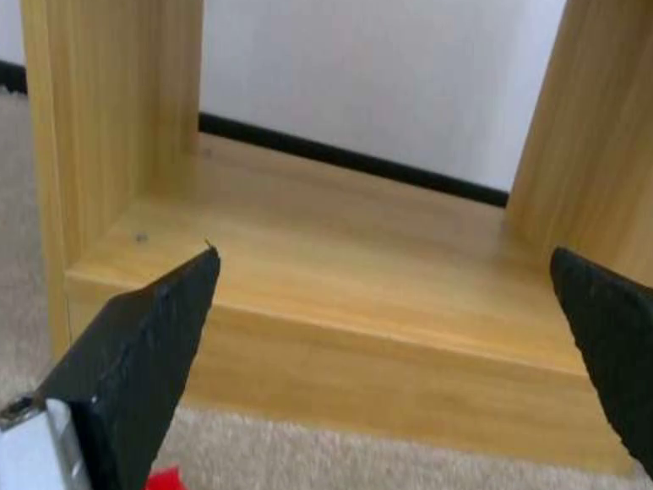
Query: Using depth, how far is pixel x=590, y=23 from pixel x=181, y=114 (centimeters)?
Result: 58.9
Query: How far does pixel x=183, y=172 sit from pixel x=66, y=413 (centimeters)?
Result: 48.1
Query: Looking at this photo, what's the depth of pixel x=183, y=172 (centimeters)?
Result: 52.6
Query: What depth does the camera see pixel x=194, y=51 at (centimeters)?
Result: 64.0
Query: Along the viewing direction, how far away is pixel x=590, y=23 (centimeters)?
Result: 56.3
